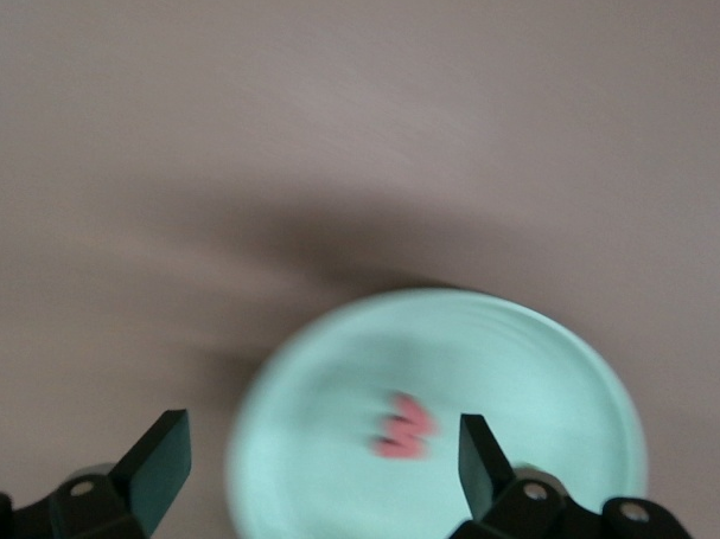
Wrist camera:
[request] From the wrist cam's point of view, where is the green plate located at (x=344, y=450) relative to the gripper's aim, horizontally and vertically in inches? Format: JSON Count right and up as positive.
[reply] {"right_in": 0.2, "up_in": -2.1}
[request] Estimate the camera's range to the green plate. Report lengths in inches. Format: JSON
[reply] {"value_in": 9.7}
